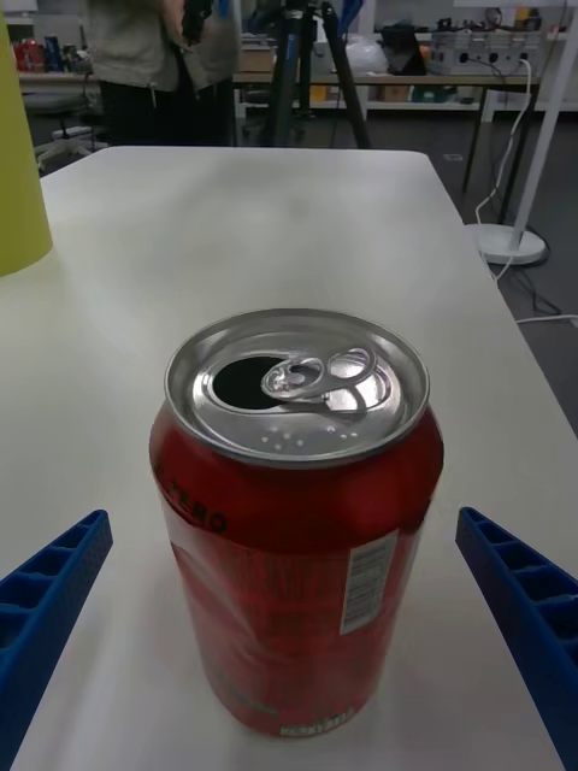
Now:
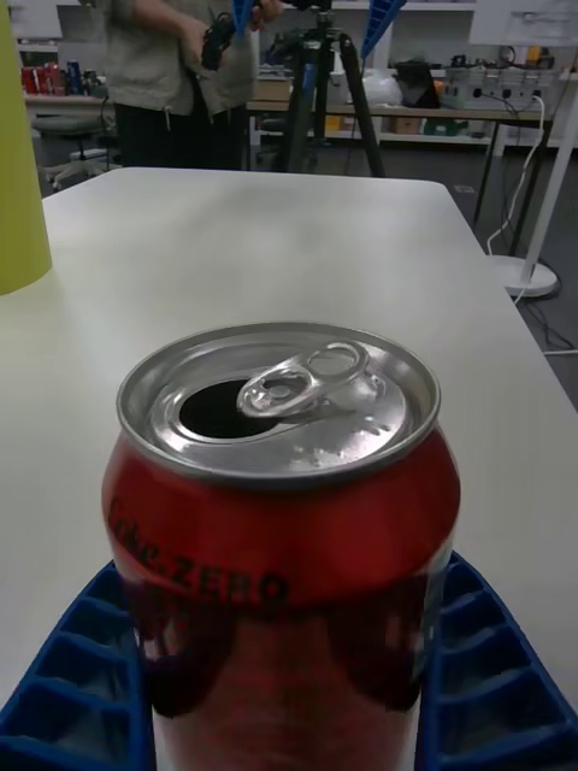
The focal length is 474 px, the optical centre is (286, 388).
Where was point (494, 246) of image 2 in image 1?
[482, 214]
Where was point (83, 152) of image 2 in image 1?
[66, 130]
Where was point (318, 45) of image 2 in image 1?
[300, 14]
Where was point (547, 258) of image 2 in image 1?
[535, 225]
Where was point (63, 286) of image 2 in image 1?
[65, 263]
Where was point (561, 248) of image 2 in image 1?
[550, 215]
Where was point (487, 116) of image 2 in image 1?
[474, 81]
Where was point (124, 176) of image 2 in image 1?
[115, 155]
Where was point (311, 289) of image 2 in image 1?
[298, 259]
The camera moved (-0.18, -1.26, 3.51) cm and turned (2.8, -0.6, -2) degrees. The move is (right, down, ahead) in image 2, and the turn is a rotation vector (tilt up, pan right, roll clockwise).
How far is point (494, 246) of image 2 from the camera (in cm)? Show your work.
In image 1: (482, 214)
Lens distortion: small
Corrected for the turn = (482, 214) rotated by (-2.8, 0.6, 2) degrees = (490, 246)
Shift in x = 490 - 494 = -4 px, too small to triangulate
Estimated depth: about 286.9 cm
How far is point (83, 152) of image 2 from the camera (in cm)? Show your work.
In image 1: (66, 130)
Lens distortion: small
Corrected for the turn = (66, 130) rotated by (-2.8, 0.6, 2) degrees = (86, 153)
Shift in x = 86 - 83 = 3 px, too small to triangulate
Estimated depth: about 386.4 cm
